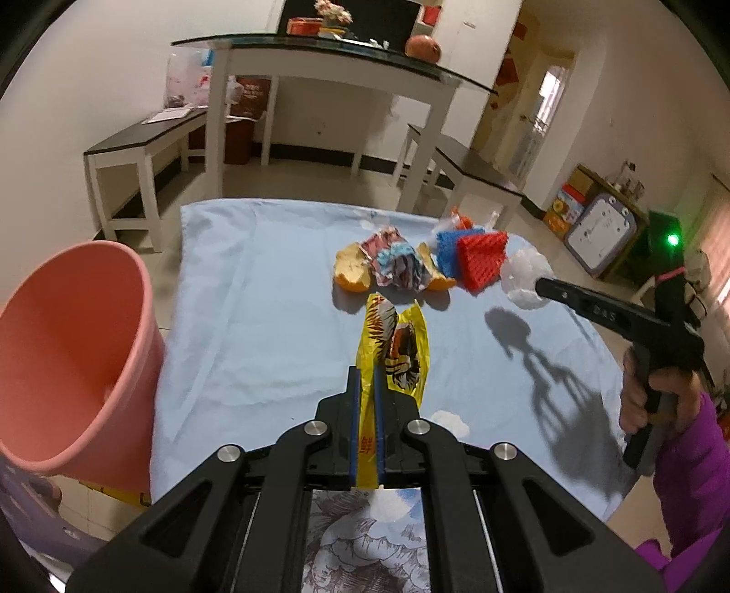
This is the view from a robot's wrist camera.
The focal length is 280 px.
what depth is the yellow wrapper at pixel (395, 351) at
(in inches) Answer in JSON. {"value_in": 5.1}
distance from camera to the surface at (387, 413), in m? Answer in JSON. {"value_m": 0.087}
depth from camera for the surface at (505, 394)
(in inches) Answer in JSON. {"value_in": 8.8}
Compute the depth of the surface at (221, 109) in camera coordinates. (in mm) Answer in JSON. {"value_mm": 538}
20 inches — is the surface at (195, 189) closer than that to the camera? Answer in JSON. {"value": false}
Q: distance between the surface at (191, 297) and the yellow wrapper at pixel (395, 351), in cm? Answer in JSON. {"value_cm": 17.8}
